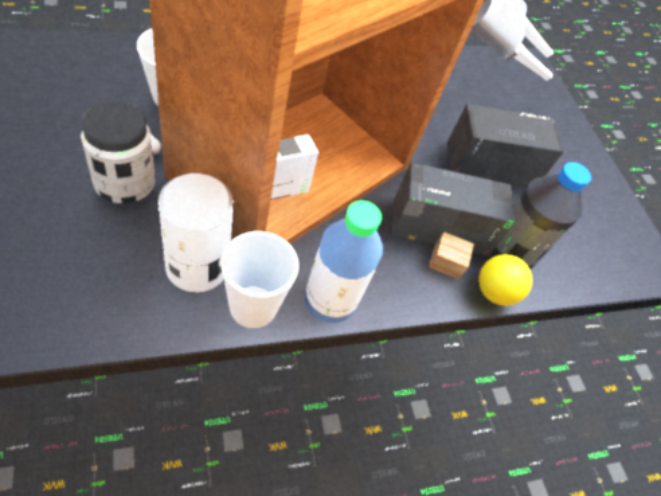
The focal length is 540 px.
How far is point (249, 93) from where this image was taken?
42.4 cm

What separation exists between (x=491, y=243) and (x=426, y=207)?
10.4cm

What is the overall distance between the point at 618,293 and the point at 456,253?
23.1 cm

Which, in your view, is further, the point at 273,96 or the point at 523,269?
the point at 523,269

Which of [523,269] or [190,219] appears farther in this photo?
[523,269]

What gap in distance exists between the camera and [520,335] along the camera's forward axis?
136.6 cm

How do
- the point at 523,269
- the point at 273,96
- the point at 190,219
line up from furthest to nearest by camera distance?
the point at 523,269, the point at 190,219, the point at 273,96

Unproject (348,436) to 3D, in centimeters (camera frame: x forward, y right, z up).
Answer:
(114.4, 3.8, -39.7)

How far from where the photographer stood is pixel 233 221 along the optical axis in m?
0.57

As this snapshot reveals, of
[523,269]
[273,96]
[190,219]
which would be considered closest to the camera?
[273,96]

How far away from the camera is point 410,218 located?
639mm

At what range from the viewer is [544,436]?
122.8cm

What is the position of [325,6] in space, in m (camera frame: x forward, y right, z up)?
(0.425, -0.004, 0.190)

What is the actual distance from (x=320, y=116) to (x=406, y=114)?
0.13 m

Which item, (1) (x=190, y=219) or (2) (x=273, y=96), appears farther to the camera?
(1) (x=190, y=219)

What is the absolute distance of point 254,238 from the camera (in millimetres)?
528

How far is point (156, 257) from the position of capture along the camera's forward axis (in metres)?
0.59

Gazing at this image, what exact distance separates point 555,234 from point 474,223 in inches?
3.50

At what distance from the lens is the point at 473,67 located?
901mm

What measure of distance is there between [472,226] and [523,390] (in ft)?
2.60

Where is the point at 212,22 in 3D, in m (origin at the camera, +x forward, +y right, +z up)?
(0.411, -0.090, 0.172)

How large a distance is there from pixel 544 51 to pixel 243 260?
52.6cm

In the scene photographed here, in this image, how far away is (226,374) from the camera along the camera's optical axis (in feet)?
3.83
